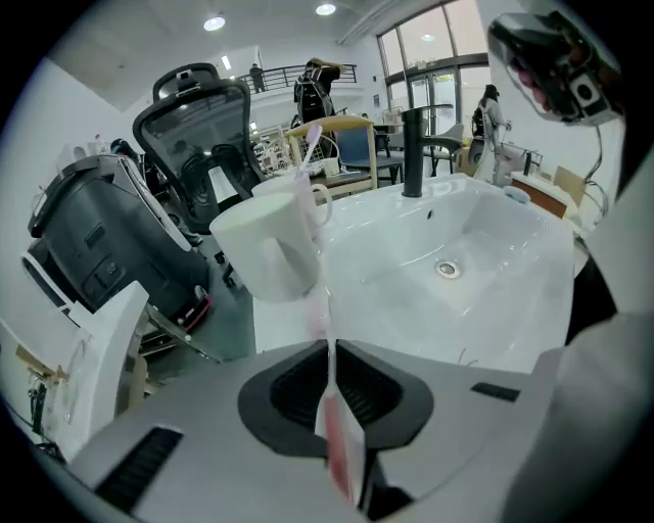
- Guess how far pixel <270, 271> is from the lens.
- 0.120 metres
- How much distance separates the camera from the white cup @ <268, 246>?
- 0.108 metres
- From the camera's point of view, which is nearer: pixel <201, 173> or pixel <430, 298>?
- pixel <430, 298>
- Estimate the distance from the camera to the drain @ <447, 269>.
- 0.305 metres
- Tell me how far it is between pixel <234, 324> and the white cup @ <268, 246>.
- 0.809 metres
